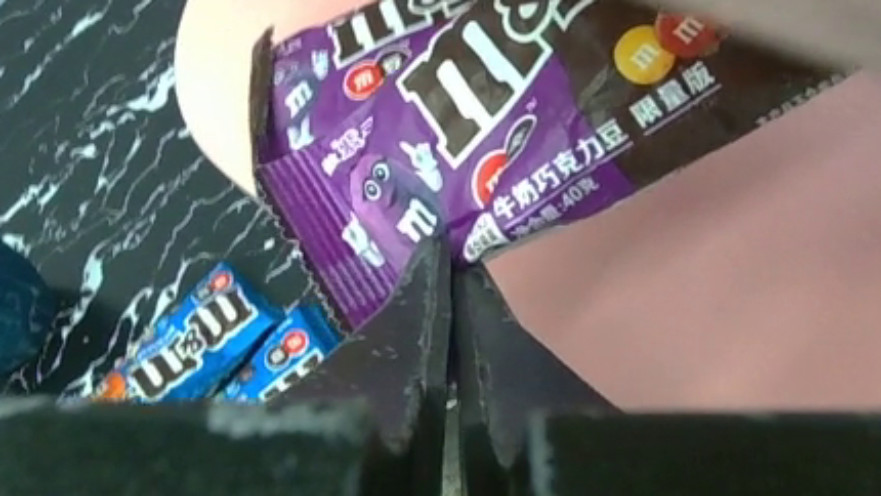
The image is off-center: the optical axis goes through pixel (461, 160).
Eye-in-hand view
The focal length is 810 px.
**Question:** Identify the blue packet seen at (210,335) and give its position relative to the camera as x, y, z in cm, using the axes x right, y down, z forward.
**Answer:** -13.1, 9.1, 41.8

